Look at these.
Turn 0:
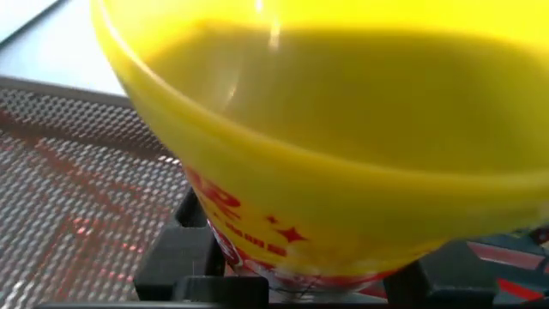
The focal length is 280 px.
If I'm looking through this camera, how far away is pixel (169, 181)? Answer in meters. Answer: 0.350 m.
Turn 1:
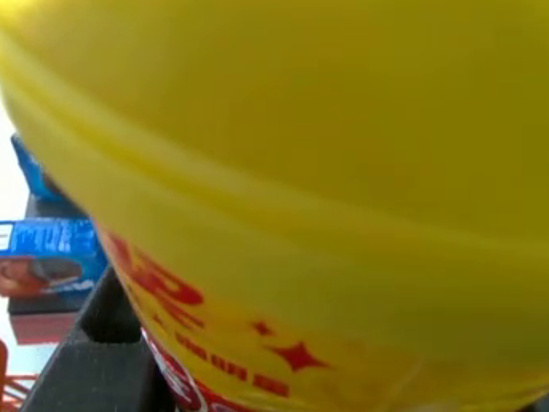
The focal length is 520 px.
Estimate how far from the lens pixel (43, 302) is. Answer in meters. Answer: 0.531 m.
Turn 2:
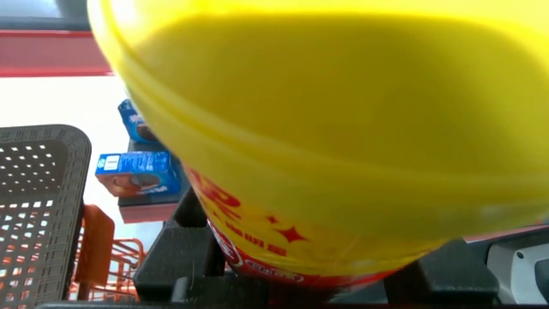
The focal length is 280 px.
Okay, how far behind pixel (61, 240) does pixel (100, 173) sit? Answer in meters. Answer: 0.260 m.
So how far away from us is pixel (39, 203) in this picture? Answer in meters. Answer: 0.267 m.
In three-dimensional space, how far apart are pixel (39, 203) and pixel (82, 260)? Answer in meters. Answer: 0.071 m.
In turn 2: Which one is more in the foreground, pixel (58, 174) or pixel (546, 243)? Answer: Pixel (58, 174).
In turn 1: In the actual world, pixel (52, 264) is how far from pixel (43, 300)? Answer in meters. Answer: 0.057 m.
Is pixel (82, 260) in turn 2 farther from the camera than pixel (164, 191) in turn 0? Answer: No.
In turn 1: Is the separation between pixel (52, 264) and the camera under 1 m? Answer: Yes.
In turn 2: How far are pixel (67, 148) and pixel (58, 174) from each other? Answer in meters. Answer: 0.040 m.
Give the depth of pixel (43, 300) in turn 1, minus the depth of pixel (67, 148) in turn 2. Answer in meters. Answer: 0.301 m.
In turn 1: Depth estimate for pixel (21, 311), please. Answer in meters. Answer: 0.526 m.
